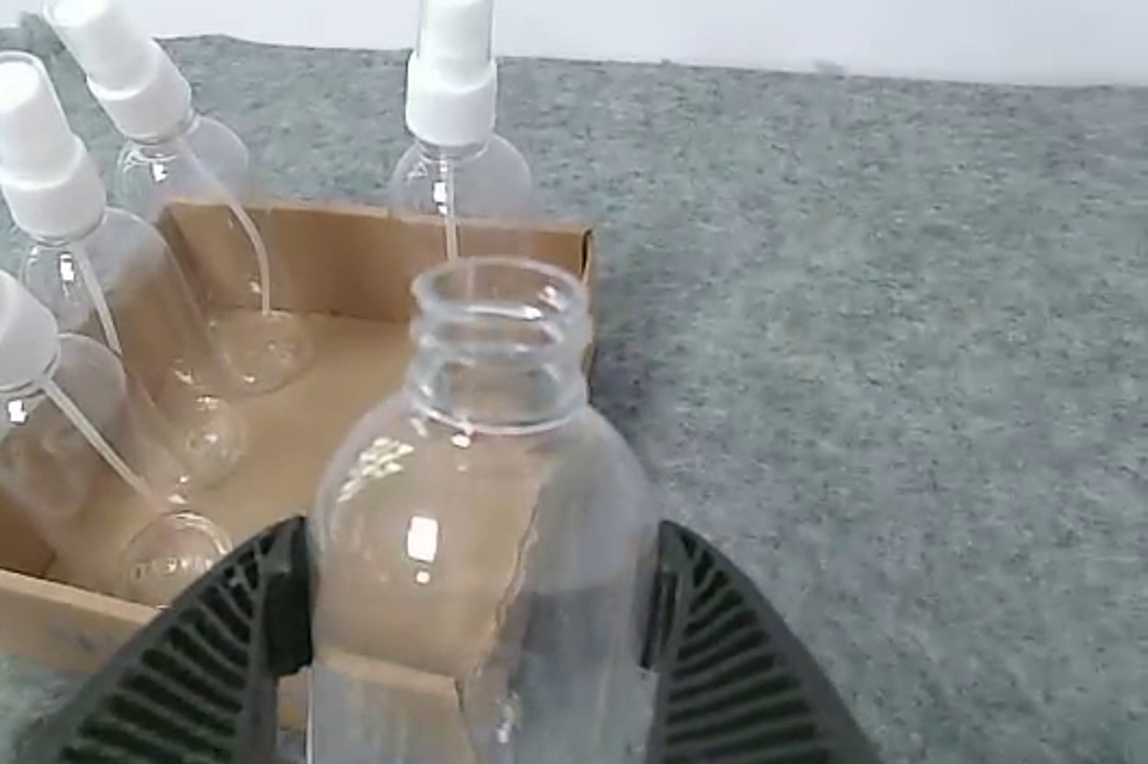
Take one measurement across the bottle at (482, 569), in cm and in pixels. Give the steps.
Actual span ≈ 4.3 cm
Opposite edges: (317, 568), (651, 572)
Span in pixels = sqrt((651 - 317)^2 + (572 - 568)^2) = 334 px
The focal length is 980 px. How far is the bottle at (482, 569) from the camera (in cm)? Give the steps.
Distance from the camera = focal length * actual span / span in pixels = 980 * 4.3 / 334 = 12.6 cm
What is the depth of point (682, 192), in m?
0.387
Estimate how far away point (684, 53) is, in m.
0.452
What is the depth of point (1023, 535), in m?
0.281
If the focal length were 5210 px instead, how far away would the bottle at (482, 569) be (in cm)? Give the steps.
Distance from the camera = focal length * actual span / span in pixels = 5210 * 4.3 / 334 = 67.1 cm
